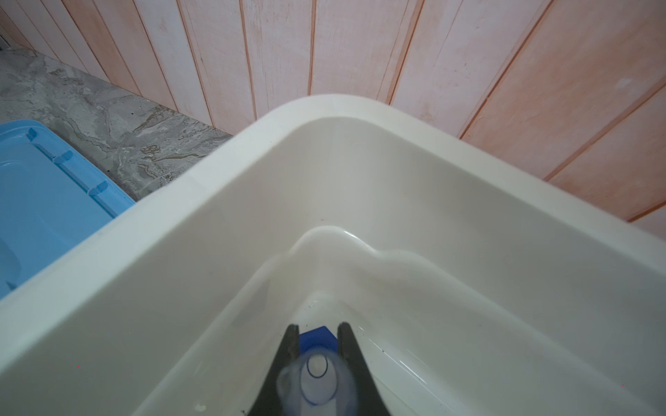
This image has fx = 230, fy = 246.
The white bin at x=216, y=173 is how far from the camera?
About 7 cm.

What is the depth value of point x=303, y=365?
Roughly 7 cm.

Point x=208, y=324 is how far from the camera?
I'd say 9 cm.

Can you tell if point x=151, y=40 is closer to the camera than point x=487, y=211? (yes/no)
no

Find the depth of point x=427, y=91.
Somewhere near 18 cm.

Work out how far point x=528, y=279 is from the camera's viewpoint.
About 8 cm.

